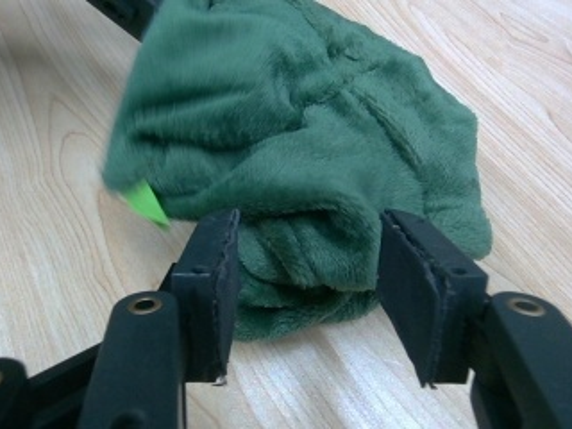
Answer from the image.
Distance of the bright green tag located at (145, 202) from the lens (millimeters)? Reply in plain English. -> Maybe 140 mm.
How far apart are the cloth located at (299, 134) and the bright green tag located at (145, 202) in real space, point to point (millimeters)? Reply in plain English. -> They're about 61 mm apart.
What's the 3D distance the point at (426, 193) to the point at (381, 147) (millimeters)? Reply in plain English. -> They're about 23 mm apart.
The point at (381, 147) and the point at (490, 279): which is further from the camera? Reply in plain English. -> The point at (490, 279) is farther.
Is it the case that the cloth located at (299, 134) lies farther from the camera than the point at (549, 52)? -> No
